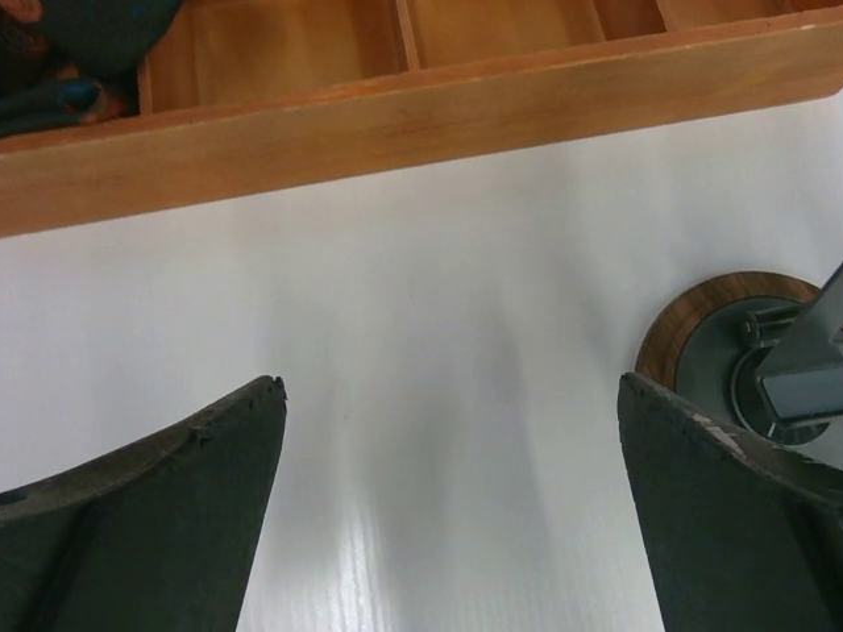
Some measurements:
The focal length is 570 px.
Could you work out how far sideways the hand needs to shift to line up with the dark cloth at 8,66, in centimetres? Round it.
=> Something like 14 cm left.
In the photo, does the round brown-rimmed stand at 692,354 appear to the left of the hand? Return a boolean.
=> false
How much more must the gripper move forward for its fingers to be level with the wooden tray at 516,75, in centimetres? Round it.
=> 9 cm along the approach axis.
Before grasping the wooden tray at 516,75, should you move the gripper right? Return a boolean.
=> true
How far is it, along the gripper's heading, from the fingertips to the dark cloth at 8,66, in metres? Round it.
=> Around 0.09 m forward.
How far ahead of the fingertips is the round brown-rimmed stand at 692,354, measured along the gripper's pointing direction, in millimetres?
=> It's 34 mm.
